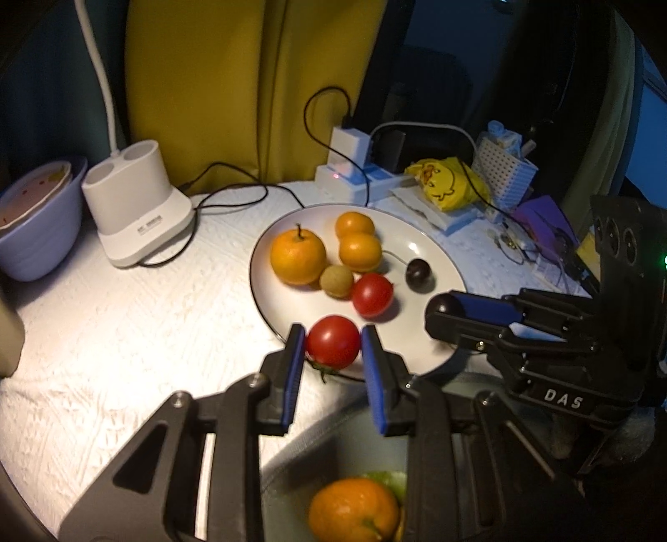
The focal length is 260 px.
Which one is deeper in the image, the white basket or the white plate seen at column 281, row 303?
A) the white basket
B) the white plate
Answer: A
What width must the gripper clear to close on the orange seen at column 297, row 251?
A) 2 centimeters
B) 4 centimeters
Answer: B
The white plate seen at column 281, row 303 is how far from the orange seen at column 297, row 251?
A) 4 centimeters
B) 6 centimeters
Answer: A
